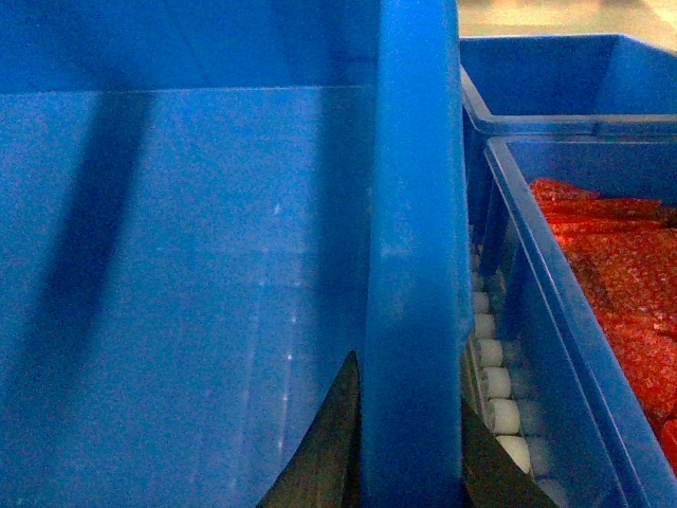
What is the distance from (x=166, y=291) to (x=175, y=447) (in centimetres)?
8.5

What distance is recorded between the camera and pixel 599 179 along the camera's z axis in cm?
46.1

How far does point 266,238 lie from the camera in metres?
0.255

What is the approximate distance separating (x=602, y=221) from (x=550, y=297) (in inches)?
8.17

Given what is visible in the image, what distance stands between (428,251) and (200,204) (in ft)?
0.733

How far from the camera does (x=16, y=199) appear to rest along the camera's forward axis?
0.915ft

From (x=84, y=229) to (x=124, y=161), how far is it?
5.2 centimetres

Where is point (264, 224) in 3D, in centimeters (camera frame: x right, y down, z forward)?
(-5.0, -2.3, 25.8)

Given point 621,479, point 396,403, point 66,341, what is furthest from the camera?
point 66,341

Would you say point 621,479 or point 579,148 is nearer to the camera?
point 621,479

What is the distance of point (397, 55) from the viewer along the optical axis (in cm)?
8.9

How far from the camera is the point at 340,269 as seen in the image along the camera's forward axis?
0.247 meters

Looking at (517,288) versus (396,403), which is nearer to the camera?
(396,403)

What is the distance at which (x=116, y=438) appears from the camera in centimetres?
21.4

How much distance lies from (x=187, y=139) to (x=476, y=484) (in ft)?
0.914

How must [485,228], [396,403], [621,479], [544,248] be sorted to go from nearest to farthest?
[396,403]
[621,479]
[544,248]
[485,228]

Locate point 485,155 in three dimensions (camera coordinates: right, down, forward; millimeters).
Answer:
(143, -112, 441)

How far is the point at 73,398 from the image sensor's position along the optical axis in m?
0.224

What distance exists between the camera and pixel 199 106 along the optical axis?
290 mm

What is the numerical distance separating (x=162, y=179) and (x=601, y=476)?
30.3 cm

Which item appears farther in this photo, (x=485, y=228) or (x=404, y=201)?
(x=485, y=228)

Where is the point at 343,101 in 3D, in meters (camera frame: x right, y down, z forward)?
(-0.003, -0.108, 0.283)

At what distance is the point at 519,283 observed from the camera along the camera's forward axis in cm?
37.4
